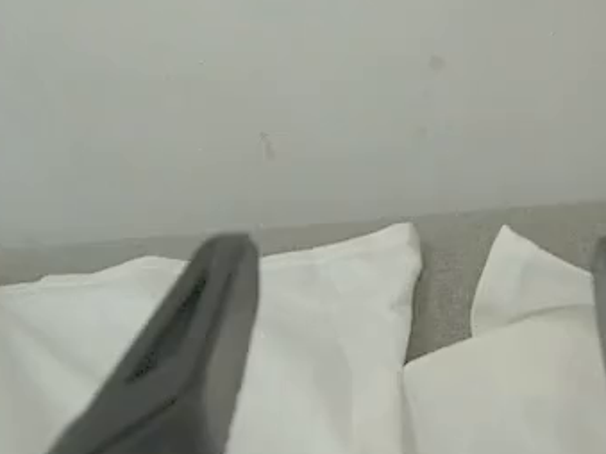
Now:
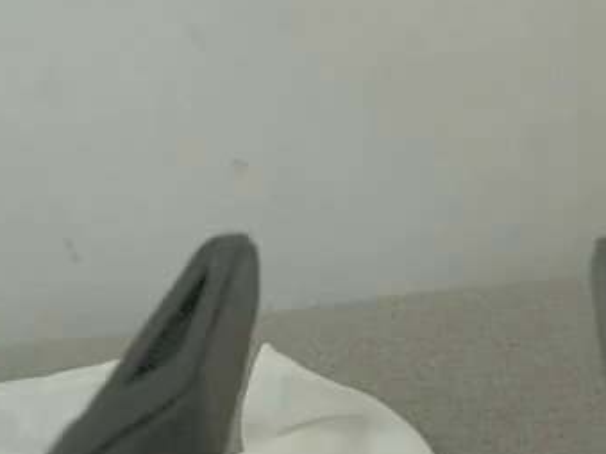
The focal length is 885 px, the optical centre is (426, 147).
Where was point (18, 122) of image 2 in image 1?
[223, 12]
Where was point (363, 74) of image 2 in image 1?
out of view
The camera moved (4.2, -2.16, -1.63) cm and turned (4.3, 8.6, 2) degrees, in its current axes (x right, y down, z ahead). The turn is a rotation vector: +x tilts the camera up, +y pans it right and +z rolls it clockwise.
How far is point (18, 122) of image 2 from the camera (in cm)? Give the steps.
Same point in image 1: (223, 12)
Lens distortion: small
With the camera's turn undone = (223, 12) rotated by (-4.3, -8.6, -2) degrees = (76, 84)
Disparity in x = 76 - 18 = 58 px
Pixels from centre = 76 - 426 = -350 px
Depth = (focal length * move right - pixels from centre * move ahead) / disparity = (885 * 4.2 - (-350) * (-1.63)) / 58 = (3717 - 570.5) / 58 = 3146.5 / 58 = 54.2 cm
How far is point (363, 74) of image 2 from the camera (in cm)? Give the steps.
Same point in image 1: out of view, so can't triangulate
Estimated depth ≈ 53.7 cm
